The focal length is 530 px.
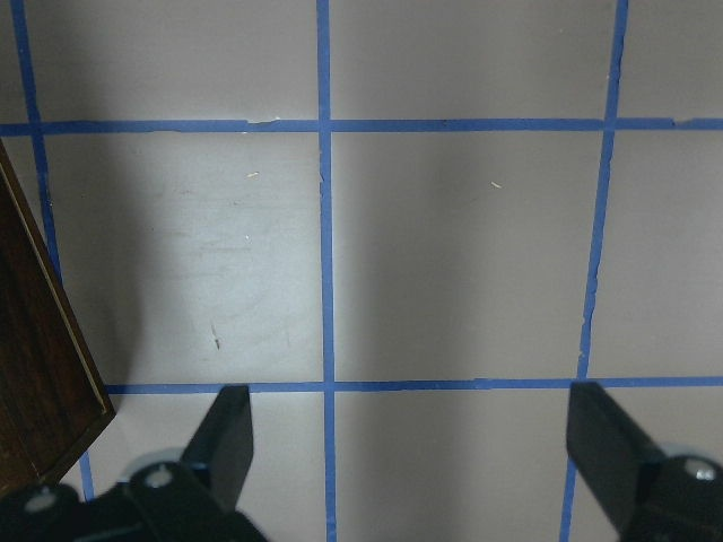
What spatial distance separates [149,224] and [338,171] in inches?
6.58

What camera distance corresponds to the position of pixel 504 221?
45.7 cm

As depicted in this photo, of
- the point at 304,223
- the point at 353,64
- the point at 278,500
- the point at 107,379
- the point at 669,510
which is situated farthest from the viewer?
the point at 278,500

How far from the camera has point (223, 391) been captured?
141 mm

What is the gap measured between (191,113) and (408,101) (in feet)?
0.578

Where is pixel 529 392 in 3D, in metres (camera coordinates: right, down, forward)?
(0.150, 0.116, 0.499)

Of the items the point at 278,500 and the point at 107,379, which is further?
the point at 278,500

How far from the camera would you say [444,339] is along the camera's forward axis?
0.483 metres

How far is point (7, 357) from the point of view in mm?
378

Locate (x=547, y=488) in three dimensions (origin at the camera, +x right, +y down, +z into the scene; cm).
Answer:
(17.6, 21.9, 52.6)

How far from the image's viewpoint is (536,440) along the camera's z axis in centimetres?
51.2

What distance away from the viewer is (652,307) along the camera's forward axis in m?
0.480

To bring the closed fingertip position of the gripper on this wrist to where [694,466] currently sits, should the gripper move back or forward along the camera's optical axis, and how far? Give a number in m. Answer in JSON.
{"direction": "back", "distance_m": 0.059}

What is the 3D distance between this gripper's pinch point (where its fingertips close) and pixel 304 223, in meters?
0.312

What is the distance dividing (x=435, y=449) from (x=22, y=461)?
0.341m

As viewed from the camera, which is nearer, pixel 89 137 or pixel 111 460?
pixel 89 137

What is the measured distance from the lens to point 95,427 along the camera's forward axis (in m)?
0.456

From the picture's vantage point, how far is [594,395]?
0.134 metres

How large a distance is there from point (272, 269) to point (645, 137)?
33.5 centimetres

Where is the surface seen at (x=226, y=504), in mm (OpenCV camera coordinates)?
(-32, 52, 116)

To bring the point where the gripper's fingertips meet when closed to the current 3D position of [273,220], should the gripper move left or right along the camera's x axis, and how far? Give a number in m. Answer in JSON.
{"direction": "left", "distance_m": 0.094}

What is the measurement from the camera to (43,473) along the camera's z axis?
38.2 cm

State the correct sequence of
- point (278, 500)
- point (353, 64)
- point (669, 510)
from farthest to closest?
point (278, 500) > point (353, 64) > point (669, 510)

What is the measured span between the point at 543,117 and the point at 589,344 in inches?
8.28

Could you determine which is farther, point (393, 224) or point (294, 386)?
point (294, 386)

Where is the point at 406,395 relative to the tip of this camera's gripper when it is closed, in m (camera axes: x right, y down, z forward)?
(0.022, 0.080, 0.338)

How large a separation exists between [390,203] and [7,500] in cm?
37.9
